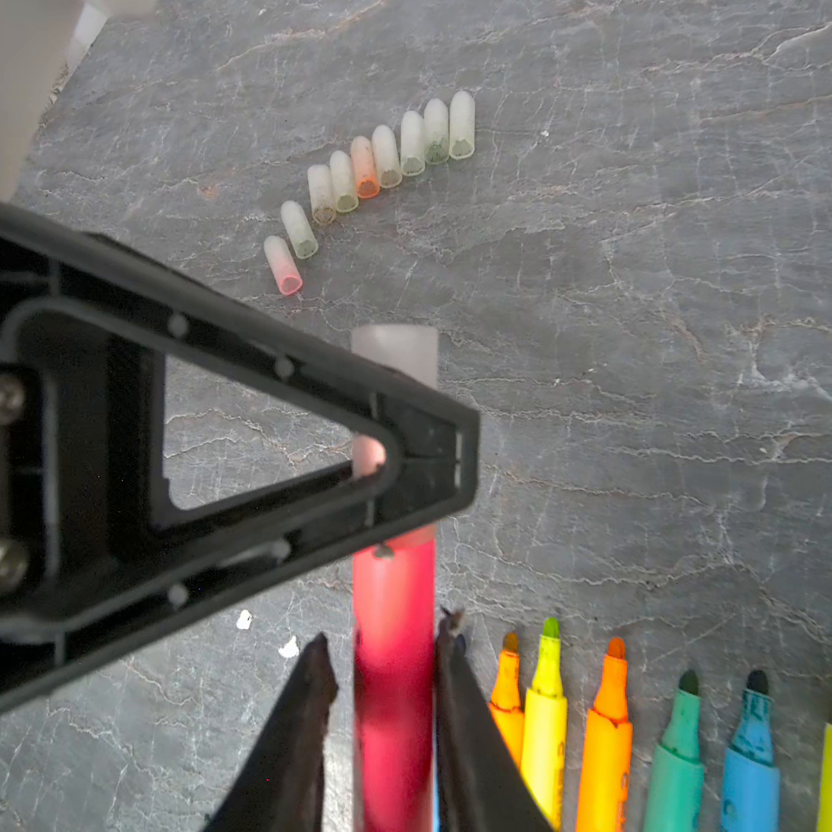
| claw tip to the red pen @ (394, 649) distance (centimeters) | 2 |
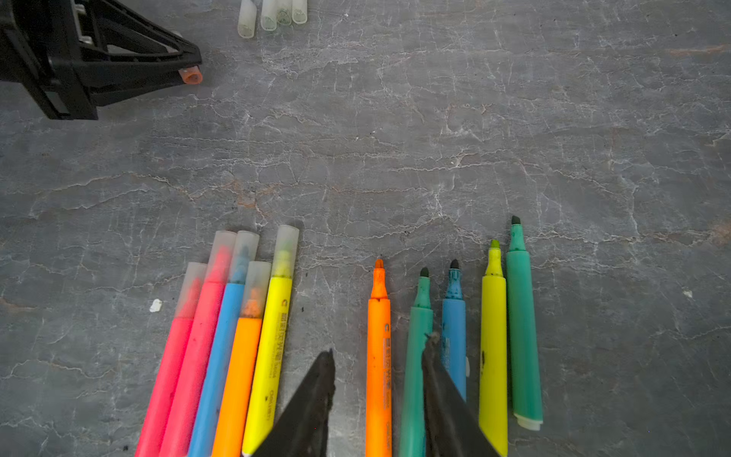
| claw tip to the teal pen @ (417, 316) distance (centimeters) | 8 |
